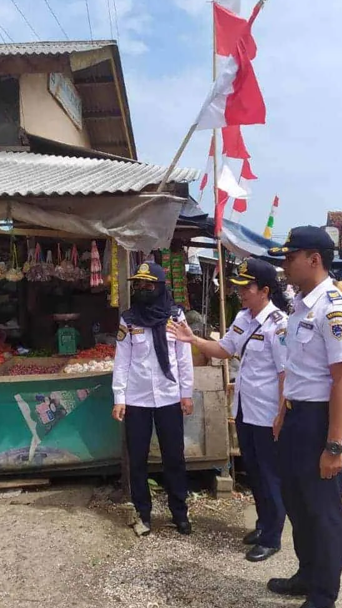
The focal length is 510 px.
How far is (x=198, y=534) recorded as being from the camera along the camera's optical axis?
158 inches

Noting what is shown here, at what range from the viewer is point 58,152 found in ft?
28.6

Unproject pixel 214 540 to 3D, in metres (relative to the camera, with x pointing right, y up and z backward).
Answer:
(0.34, -1.85, -3.92)

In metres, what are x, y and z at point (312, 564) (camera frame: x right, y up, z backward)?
(0.79, -1.46, -2.79)

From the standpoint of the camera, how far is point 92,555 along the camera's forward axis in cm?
368

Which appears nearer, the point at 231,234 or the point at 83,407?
the point at 83,407

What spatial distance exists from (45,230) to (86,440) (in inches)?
88.7

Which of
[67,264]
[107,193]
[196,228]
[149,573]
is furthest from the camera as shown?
[196,228]

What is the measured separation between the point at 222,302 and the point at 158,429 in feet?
5.70

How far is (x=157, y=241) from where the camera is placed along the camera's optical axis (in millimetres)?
4532

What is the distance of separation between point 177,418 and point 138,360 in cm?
55

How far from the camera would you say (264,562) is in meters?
3.58

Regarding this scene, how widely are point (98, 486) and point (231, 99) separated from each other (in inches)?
149

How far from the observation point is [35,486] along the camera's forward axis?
193 inches

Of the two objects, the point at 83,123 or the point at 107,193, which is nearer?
the point at 107,193

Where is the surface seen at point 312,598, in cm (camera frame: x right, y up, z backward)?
(80, -166, -279)

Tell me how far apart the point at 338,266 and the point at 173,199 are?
744 centimetres

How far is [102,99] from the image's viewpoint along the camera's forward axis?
12177mm

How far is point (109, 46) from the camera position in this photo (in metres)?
9.84

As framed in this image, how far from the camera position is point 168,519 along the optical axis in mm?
4300

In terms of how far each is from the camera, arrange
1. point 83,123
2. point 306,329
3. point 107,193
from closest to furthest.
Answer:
point 306,329 < point 107,193 < point 83,123

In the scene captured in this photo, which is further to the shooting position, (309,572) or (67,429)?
(67,429)

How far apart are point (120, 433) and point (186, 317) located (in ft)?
9.81
